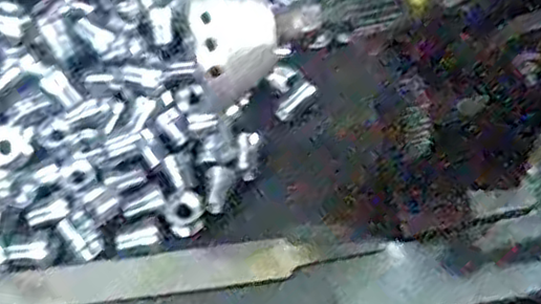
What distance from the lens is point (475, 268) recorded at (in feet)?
1.39

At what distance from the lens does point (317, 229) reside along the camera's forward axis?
0.42 meters

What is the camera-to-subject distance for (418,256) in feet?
1.39

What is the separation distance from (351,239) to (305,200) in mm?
35

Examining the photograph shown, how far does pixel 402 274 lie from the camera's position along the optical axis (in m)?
0.42

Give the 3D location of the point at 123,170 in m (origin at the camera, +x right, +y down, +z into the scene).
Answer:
(-0.086, 0.011, 0.425)

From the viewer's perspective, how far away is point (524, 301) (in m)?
0.42

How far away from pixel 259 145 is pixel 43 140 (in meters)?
0.13

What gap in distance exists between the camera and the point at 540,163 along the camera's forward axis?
439mm

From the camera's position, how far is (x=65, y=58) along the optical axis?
1.431ft

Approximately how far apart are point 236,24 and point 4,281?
22.5 centimetres

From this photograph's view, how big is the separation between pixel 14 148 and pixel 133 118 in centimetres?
7.0

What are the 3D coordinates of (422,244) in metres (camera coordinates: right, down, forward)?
(0.088, 0.054, 0.424)

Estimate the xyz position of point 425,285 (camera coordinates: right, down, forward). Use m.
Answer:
(0.090, 0.078, 0.422)

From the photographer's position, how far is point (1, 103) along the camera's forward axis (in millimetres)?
438

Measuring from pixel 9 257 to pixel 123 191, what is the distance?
0.07 metres

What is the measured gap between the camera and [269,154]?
434mm

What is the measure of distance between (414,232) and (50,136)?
0.729 feet
